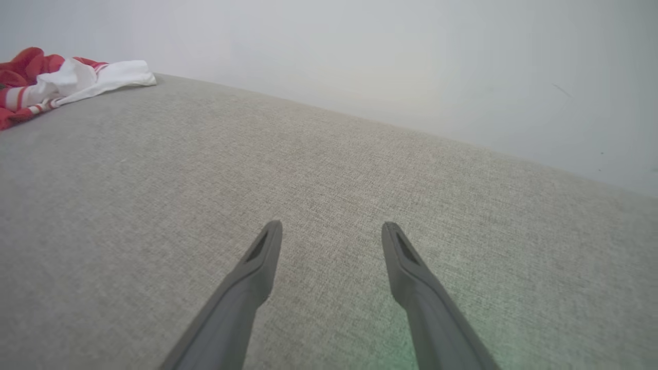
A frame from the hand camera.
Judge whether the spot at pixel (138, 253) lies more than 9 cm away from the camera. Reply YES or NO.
YES.

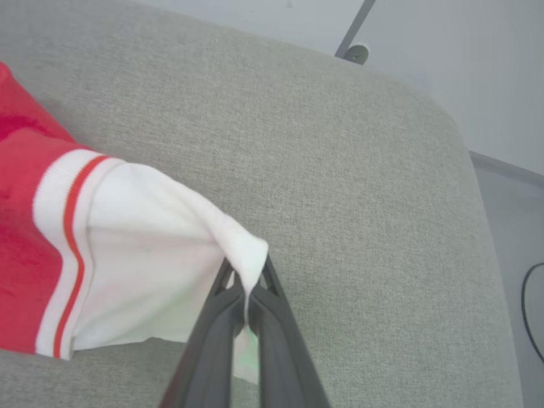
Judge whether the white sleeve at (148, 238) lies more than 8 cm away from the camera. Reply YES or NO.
YES.

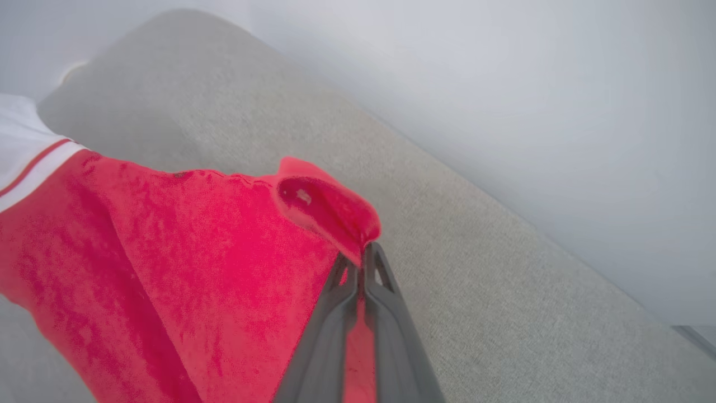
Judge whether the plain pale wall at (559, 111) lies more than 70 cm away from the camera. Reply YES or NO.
NO.

